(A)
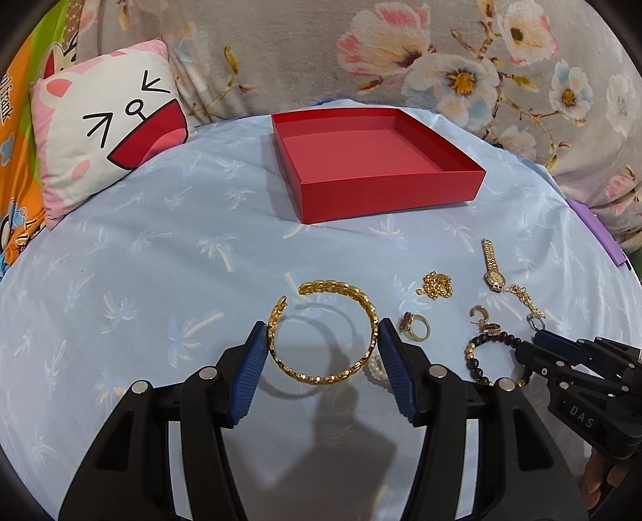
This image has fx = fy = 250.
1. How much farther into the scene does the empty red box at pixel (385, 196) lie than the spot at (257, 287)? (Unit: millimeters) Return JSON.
{"result_mm": 61}
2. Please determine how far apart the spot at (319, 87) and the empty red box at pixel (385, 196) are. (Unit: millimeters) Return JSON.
{"result_mm": 352}
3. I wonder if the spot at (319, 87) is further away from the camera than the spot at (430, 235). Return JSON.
{"result": true}
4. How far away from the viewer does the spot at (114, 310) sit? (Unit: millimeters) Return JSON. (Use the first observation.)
{"result_mm": 152}
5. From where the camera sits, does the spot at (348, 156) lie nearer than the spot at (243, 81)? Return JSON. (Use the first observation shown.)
{"result": true}
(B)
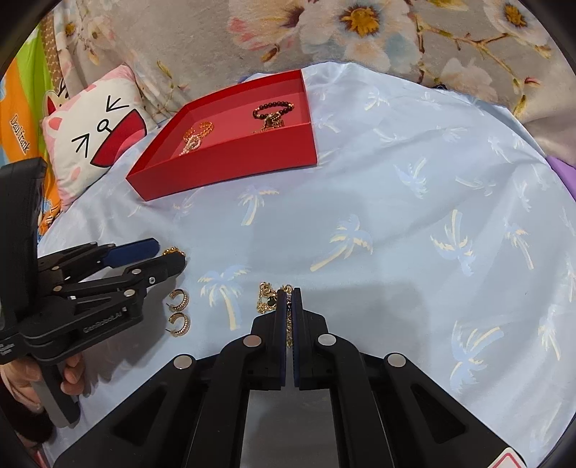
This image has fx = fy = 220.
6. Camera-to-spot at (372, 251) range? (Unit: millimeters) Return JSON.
{"result_mm": 147}
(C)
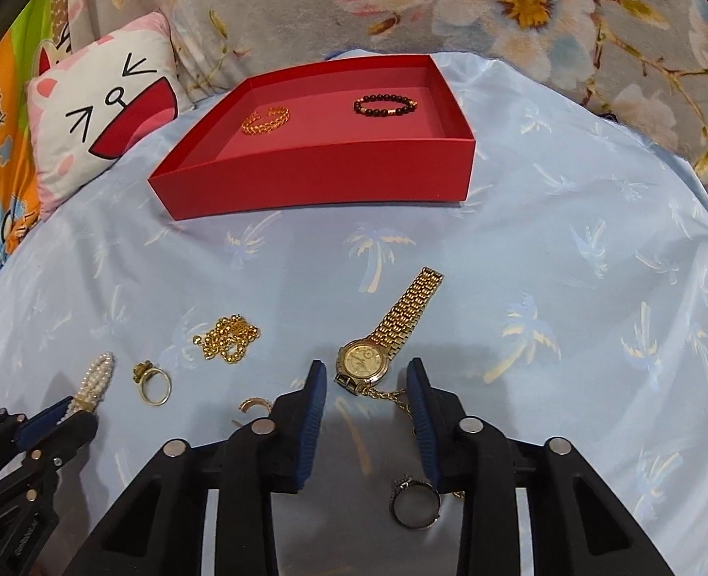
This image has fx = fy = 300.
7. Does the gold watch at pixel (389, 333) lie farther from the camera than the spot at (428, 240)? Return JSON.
{"result": false}
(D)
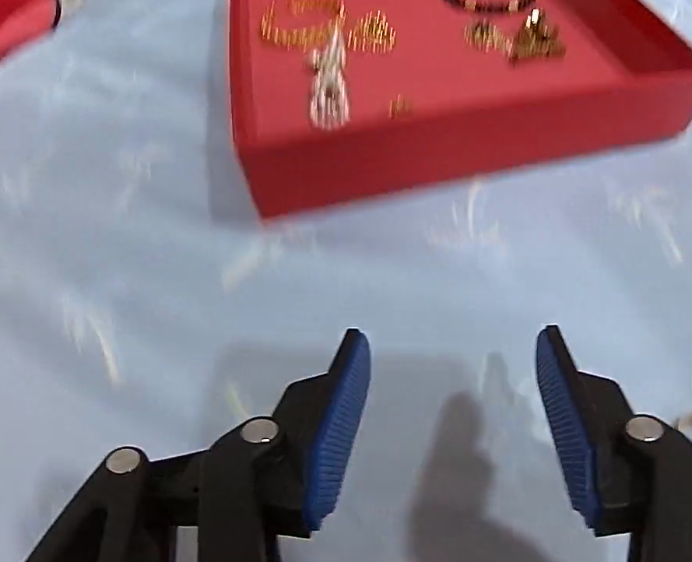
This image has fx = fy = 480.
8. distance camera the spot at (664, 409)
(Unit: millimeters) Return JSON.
{"result_mm": 141}
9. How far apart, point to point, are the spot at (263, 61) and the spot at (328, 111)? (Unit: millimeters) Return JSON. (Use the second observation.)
{"result_mm": 227}
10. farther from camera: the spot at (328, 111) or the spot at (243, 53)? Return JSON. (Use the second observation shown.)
{"result": "spot at (243, 53)"}
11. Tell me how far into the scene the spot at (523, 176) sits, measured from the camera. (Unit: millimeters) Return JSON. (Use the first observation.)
{"result_mm": 355}
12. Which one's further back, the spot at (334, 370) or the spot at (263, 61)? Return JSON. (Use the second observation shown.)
{"result": "spot at (263, 61)"}
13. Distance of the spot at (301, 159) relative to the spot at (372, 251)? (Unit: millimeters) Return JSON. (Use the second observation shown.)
{"result_mm": 124}
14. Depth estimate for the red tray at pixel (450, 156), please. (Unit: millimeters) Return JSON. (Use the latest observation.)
{"result_mm": 195}
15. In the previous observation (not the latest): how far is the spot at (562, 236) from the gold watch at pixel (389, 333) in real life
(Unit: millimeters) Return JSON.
{"result_mm": 143}
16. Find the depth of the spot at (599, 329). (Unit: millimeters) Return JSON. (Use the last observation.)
{"result_mm": 164}
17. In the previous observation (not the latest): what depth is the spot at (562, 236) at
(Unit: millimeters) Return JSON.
{"result_mm": 170}
